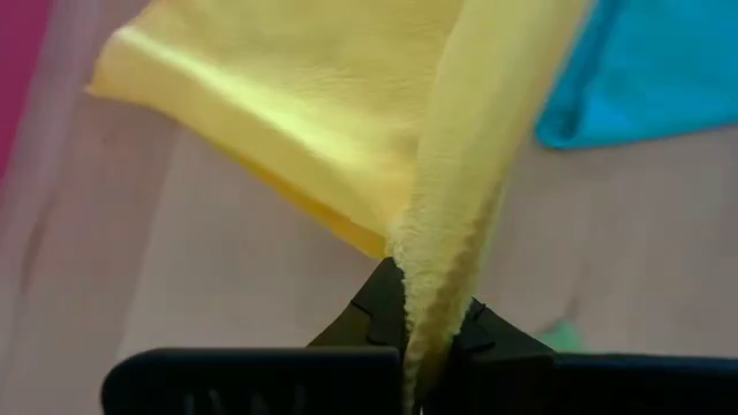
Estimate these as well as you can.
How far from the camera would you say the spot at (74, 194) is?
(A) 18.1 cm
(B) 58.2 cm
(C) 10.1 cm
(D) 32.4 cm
A

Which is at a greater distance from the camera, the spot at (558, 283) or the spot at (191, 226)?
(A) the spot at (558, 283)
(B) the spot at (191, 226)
A

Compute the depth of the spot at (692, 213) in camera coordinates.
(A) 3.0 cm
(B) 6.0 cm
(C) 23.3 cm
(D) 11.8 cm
C

